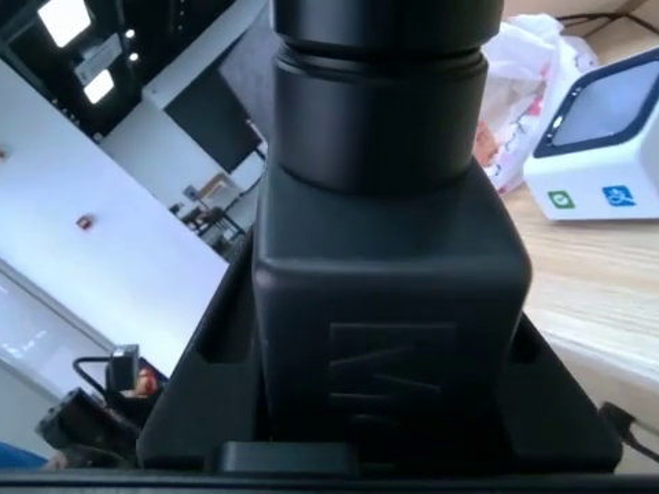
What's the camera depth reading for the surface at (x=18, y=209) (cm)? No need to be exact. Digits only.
331
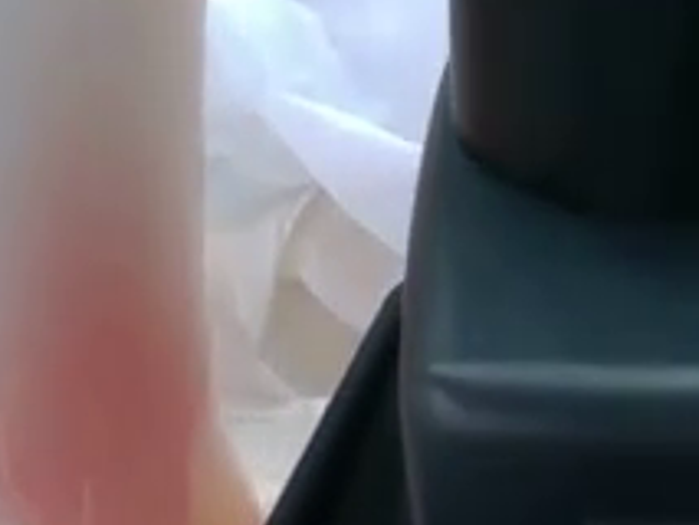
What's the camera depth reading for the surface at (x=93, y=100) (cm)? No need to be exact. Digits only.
9
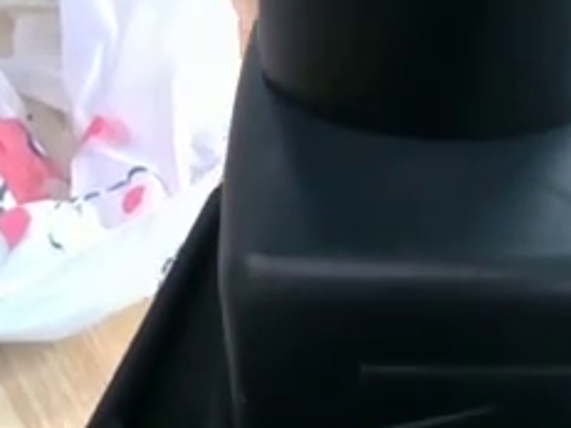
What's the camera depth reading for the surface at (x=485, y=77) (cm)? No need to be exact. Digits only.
6
